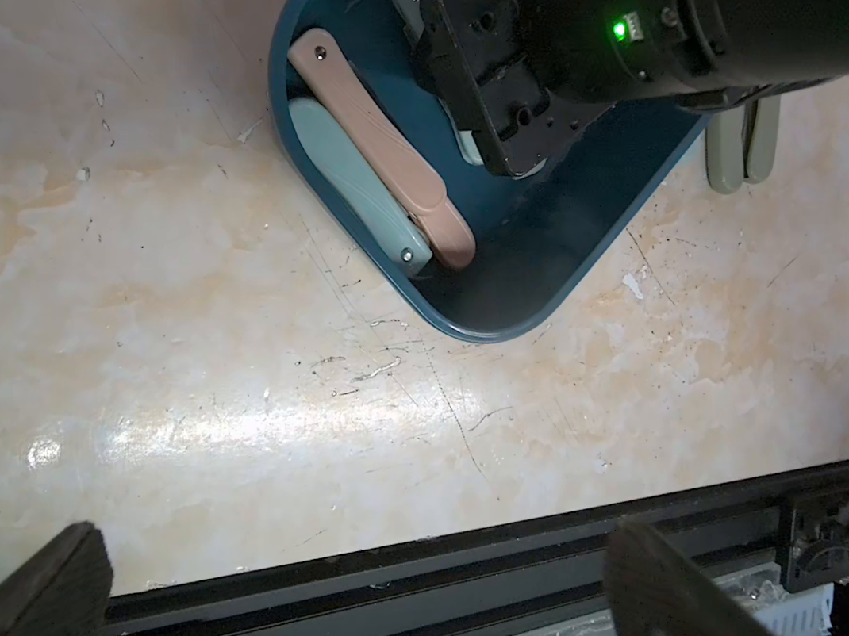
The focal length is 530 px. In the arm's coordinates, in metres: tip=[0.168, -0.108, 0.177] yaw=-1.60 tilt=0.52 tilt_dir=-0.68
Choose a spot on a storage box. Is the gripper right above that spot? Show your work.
Storage box: pixel (604, 227)
Spot straight below the gripper: (232, 352)
Offset right in the image ≈ 0.158 m
Offset up in the image ≈ 0.055 m
Image right, in the arm's axes = (cos(yaw), sin(yaw)) = (cos(-1.60), sin(-1.60)) = (-0.029, -1.000)
Image up, in the arm's axes = (-sin(yaw), cos(yaw)) = (1.000, -0.029)
Move = offset right × image right + offset up × image up = 0.158 × (-0.029, -1.000) + 0.055 × (1.000, -0.029) = (0.050, -0.160) m
New position = tip + move = (0.168, -0.108) + (0.050, -0.160) = (0.218, -0.268) m
Distance to move = √(0.050² + (-0.160)²) = 0.168 m
Lined up (within 0.02 m)? 0.168 ≥ 0.02, so no
